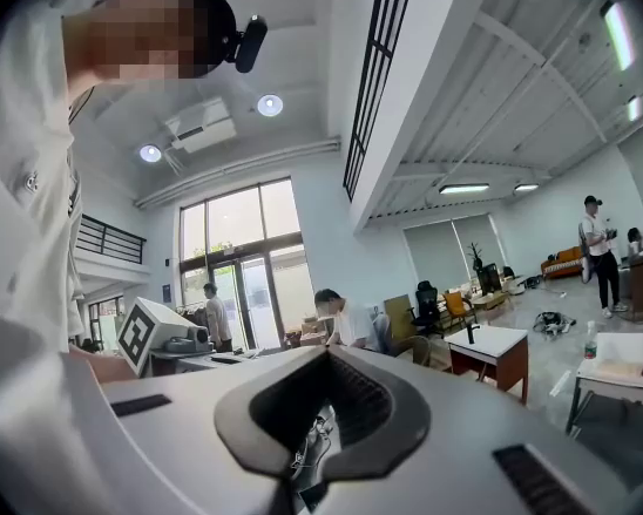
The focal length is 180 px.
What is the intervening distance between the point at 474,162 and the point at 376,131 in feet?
6.626

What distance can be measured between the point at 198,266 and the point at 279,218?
2637 millimetres

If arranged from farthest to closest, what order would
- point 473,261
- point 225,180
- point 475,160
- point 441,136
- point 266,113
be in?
1. point 225,180
2. point 473,261
3. point 266,113
4. point 475,160
5. point 441,136

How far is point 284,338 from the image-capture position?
3763 mm

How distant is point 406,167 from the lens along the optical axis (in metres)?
2.175

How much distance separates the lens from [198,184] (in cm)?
437.9

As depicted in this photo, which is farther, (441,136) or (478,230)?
(478,230)

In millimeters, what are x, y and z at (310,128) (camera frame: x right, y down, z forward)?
(-334, -3485, 4201)

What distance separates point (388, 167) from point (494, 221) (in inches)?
189.60

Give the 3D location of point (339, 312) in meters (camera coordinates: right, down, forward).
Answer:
(0.182, 0.564, 1.752)

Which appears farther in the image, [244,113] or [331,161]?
[331,161]

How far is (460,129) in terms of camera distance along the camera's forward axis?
1.560 metres

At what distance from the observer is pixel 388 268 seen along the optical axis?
3.972 meters

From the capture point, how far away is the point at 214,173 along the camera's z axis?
4193 millimetres

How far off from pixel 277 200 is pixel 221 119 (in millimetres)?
2455

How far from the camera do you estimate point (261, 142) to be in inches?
166.23

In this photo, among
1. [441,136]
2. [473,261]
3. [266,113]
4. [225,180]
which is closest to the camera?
[441,136]

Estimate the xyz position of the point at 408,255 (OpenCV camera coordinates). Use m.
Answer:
(2.119, -0.063, 4.015)

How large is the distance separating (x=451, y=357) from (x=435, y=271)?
10.506 feet

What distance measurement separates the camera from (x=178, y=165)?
3748 millimetres

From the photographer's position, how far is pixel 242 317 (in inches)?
164.60

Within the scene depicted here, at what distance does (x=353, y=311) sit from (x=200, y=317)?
4.071 m
